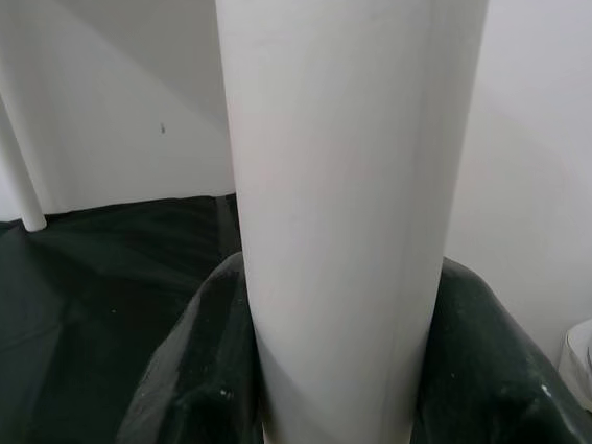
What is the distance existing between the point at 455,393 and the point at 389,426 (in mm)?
15

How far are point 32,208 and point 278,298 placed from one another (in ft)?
1.732

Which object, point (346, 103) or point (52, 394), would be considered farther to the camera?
point (52, 394)

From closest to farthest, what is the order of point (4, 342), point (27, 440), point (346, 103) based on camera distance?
1. point (346, 103)
2. point (27, 440)
3. point (4, 342)

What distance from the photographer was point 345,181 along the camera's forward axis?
54 millimetres

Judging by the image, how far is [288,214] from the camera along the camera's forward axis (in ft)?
0.186

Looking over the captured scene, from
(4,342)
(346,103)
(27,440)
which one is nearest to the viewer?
(346,103)

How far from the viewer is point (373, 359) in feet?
0.202

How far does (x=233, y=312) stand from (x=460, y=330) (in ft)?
0.110

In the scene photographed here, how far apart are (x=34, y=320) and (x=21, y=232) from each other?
0.635ft

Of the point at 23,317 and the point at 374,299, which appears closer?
the point at 374,299

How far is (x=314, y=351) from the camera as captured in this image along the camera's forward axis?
2.41 inches

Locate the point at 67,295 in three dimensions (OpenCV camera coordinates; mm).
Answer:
(-193, 62, 354)

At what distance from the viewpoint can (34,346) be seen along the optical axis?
298 mm

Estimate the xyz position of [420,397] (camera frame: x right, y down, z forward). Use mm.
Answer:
(21, 30, 72)

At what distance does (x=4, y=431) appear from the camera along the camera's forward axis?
23.7cm

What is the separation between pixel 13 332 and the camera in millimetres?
312

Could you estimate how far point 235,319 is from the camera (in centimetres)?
6.2

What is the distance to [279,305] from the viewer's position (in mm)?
61

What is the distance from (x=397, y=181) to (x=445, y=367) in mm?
30

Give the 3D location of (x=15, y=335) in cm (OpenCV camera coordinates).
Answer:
(-20.7, 8.4, 30.8)

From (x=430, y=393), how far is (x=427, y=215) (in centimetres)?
3.1

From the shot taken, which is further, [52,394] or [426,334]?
[52,394]
